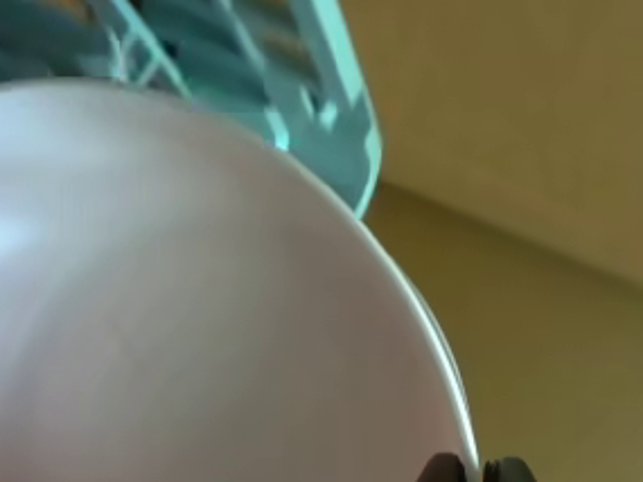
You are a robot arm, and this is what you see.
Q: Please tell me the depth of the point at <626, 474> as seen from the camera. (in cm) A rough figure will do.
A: roughly 50 centimeters
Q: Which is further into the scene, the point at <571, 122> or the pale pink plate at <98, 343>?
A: the point at <571, 122>
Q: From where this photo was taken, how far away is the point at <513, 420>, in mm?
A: roughly 526 millimeters
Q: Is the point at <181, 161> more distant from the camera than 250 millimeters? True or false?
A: false
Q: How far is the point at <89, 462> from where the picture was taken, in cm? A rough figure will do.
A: roughly 14 centimeters
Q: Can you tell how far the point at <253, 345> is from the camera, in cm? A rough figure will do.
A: roughly 13 centimeters
